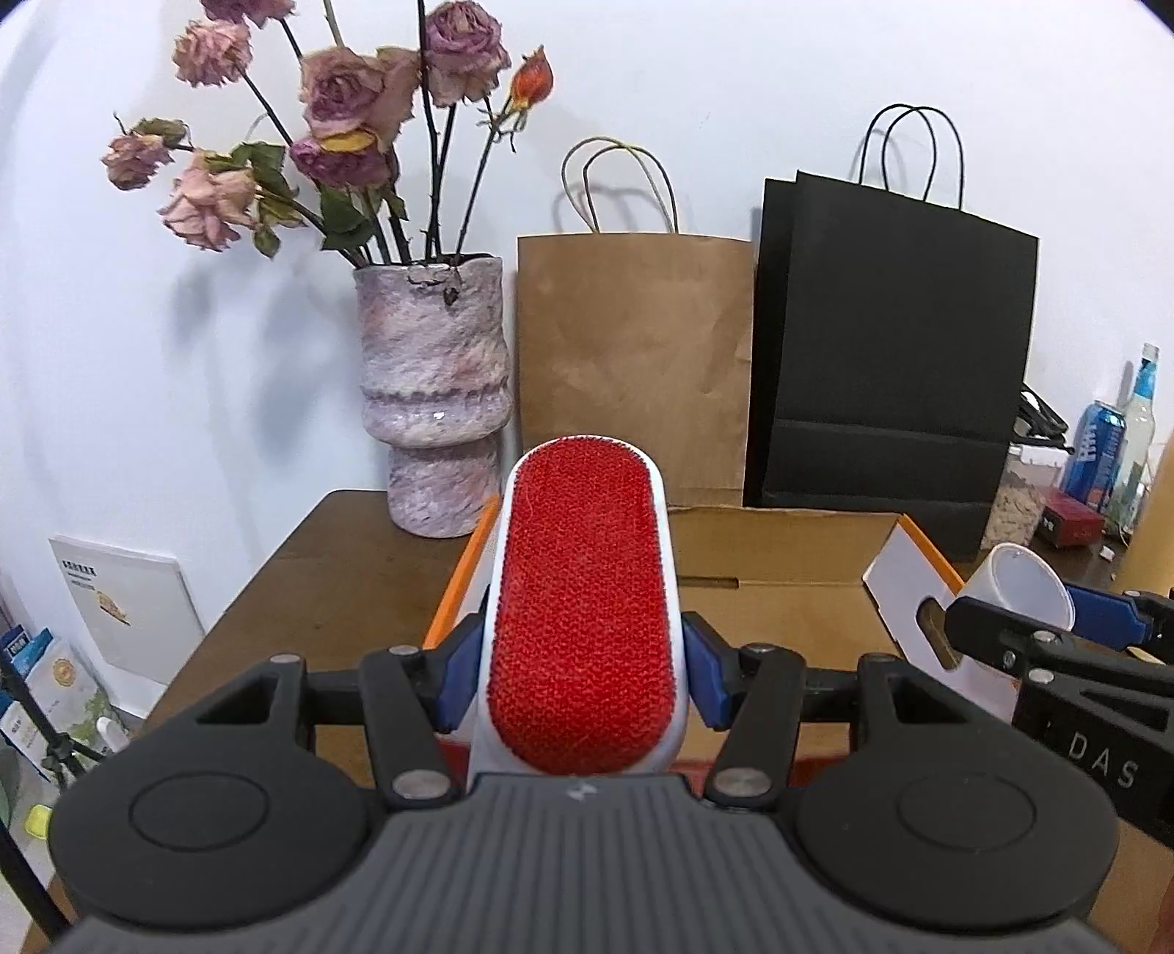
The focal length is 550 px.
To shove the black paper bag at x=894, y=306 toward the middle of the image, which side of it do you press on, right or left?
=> Right.
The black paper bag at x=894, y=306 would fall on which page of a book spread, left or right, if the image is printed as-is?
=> Right.
